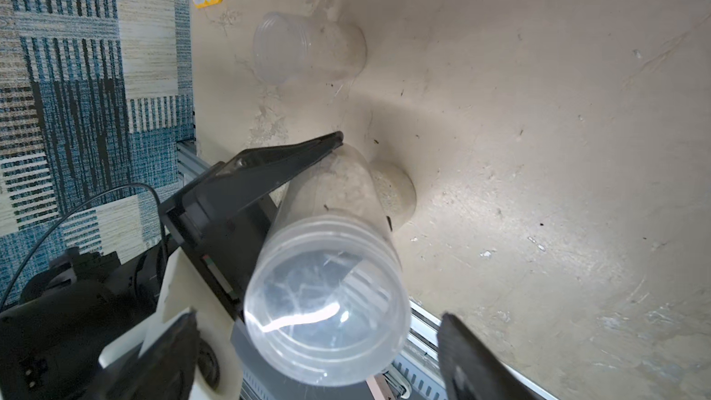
### What would it take, sideways and vertically, for the arm to point at the translucent lid located at (x=328, y=297) (mm)? A rough figure will do.
2 mm to the right and 9 mm up.

### tcp to the translucent lid located at (x=328, y=297) along the approach axis, how far
(Unit: mm) A rough figure will do.
5 mm.

